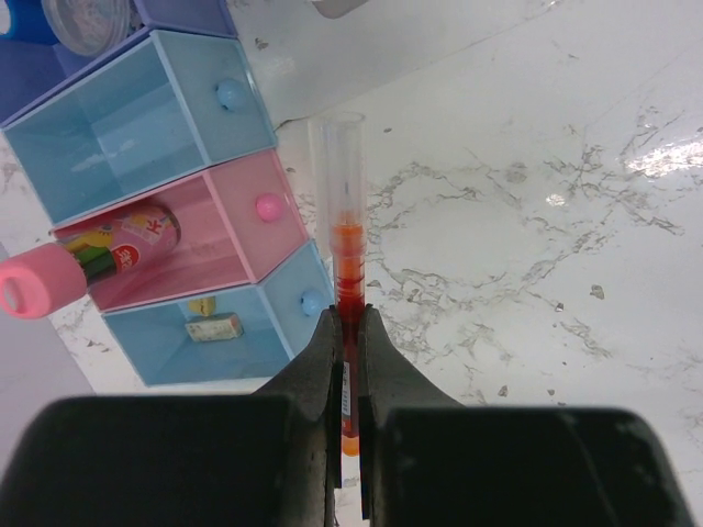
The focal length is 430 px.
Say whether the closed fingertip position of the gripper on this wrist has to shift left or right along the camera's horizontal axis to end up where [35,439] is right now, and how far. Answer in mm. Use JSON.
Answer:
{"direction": "left", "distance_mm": 23}

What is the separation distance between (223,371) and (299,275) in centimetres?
10.6

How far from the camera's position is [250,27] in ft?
0.929

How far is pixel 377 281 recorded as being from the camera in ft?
1.070

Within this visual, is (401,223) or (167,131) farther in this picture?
(167,131)

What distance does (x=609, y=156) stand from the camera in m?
0.242

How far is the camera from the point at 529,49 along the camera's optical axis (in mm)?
235

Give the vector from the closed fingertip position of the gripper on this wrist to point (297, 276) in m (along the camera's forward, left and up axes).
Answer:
(0.152, 0.041, 0.011)

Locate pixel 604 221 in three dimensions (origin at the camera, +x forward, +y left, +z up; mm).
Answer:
(256, -148, 26)

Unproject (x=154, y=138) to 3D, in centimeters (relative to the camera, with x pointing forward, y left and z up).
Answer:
(34.1, 16.2, 10.0)

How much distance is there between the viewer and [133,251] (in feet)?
1.060

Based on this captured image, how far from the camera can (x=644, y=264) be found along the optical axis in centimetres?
25.7

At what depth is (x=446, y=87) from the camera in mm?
257

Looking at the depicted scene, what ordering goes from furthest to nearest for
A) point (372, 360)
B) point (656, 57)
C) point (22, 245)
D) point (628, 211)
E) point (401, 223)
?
1. point (22, 245)
2. point (401, 223)
3. point (628, 211)
4. point (656, 57)
5. point (372, 360)

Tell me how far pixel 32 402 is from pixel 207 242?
307mm

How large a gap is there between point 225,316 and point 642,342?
31.9 cm

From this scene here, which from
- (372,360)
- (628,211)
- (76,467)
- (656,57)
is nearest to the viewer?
(76,467)

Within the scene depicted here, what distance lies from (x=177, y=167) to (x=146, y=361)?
16.6 cm

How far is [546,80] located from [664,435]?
0.830 ft

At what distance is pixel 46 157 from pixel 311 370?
0.338 m

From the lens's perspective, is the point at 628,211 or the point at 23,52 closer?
the point at 628,211

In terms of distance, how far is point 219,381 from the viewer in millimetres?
324

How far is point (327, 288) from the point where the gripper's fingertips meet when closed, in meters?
0.185

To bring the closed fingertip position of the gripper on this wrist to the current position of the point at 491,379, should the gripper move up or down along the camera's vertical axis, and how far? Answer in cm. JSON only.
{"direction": "down", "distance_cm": 6.8}

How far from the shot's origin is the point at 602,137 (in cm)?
23.9

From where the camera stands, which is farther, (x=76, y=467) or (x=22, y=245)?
(x=22, y=245)

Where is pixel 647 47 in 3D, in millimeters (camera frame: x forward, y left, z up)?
(217, -148, 111)
